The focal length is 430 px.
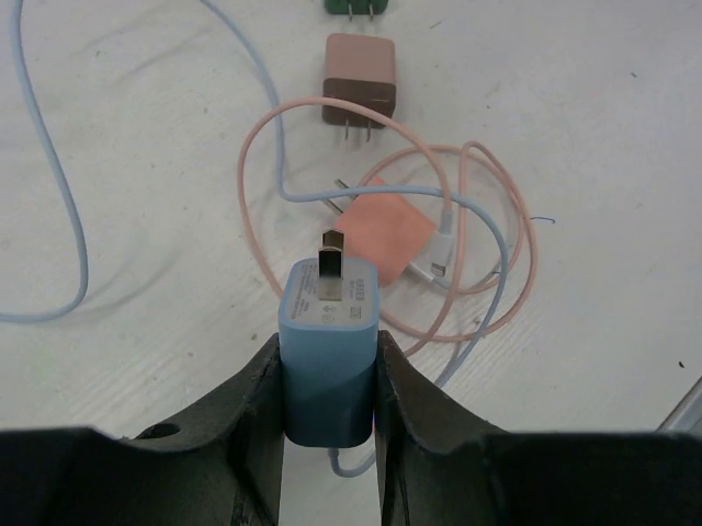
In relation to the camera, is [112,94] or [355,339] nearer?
[355,339]

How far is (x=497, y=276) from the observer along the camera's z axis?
0.25 metres

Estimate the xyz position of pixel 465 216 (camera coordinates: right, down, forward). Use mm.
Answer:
(64, -30, 253)

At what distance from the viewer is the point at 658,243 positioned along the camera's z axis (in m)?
0.27

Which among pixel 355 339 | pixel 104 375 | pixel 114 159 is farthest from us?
pixel 114 159

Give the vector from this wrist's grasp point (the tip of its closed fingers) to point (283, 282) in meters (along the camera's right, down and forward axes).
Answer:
(-0.032, -0.016, 0.083)

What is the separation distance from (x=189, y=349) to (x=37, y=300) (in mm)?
80

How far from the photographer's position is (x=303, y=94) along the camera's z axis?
0.26 meters

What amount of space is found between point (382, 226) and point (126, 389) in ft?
0.49

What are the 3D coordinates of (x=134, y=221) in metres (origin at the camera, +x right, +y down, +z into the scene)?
(-0.120, -0.024, 0.228)

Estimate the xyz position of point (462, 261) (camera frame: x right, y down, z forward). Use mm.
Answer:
(60, -3, 247)

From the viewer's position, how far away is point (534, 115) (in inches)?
10.78

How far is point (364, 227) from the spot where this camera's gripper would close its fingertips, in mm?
79

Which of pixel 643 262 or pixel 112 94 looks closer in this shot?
pixel 112 94

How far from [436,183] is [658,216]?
0.15 metres

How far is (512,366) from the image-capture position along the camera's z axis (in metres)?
0.24

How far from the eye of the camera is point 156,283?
22.3 cm

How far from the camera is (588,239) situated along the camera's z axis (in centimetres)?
26.1

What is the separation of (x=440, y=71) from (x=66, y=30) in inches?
8.80

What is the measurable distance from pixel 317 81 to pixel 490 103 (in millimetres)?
110

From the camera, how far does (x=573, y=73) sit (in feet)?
0.93

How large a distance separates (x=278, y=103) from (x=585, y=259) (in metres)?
0.21

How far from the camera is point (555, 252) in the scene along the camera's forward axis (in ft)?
0.84

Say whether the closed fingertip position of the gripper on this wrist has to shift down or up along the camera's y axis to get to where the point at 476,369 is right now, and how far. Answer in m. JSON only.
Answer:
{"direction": "down", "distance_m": 0.033}

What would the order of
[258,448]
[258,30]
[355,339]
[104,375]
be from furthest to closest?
1. [258,30]
2. [104,375]
3. [355,339]
4. [258,448]

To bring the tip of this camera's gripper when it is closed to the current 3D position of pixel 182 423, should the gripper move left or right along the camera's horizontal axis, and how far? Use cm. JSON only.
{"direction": "left", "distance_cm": 2.3}

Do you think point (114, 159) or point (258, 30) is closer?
point (114, 159)
